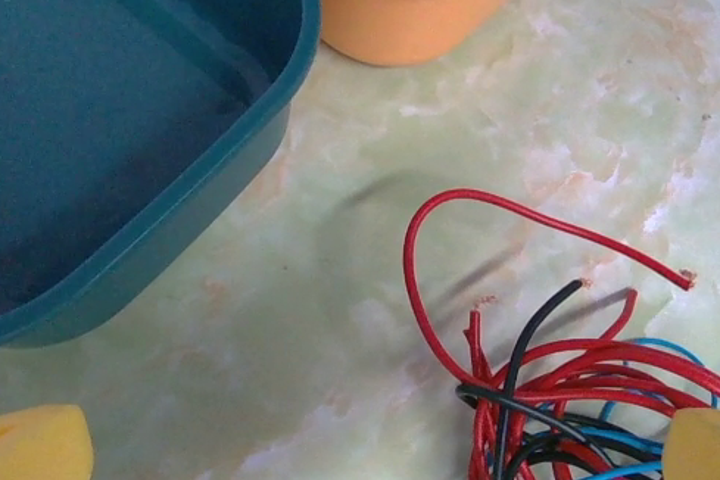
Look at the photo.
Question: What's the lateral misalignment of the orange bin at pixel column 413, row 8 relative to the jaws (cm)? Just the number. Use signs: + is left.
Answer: -1.1

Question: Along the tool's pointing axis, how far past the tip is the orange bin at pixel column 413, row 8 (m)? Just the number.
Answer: 0.137

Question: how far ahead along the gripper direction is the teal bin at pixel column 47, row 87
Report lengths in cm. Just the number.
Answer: 14.5

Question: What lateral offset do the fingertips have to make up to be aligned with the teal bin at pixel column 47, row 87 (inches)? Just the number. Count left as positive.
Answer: +5.0

